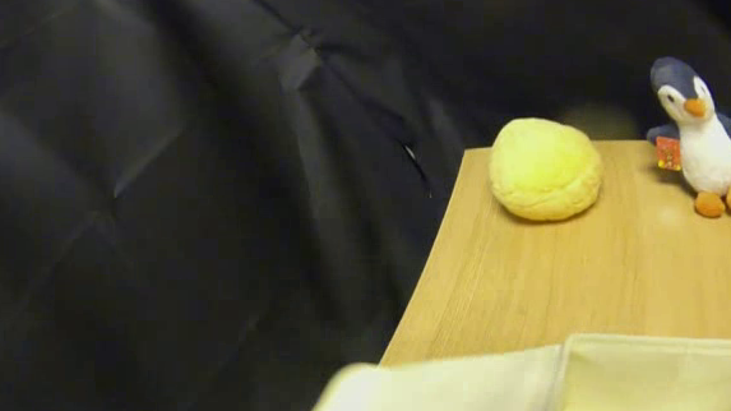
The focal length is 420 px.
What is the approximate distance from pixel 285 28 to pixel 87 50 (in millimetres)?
458

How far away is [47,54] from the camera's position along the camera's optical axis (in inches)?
21.56

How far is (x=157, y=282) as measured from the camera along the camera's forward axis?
2.077ft

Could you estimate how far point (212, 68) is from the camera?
2.712 feet

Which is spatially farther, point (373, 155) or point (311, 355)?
point (373, 155)

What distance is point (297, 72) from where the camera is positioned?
94.1cm

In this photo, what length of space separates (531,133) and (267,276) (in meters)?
0.598

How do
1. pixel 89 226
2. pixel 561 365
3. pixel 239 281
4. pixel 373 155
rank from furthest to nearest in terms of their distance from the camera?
pixel 373 155 > pixel 239 281 > pixel 89 226 > pixel 561 365

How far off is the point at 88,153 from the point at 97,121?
0.071 m

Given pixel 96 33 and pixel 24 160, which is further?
pixel 96 33

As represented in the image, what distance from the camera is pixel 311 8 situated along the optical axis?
89.3 centimetres

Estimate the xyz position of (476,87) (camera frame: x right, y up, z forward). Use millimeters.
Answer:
(279, 323, 934)

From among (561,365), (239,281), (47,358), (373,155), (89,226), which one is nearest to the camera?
(561,365)

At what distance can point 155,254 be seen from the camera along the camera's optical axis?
0.639 m

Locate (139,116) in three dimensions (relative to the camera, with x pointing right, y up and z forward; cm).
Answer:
(-37.8, 20.2, 66.1)

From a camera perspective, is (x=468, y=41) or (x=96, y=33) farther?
(x=468, y=41)

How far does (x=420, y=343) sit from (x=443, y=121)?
2.366 ft

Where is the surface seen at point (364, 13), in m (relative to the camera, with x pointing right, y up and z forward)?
(0.044, 0.514, 0.891)

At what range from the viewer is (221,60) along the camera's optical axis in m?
0.840

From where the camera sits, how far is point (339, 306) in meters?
1.025

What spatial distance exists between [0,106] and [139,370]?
0.579 meters

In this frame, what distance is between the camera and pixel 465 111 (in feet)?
3.337

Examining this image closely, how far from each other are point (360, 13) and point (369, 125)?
326 millimetres
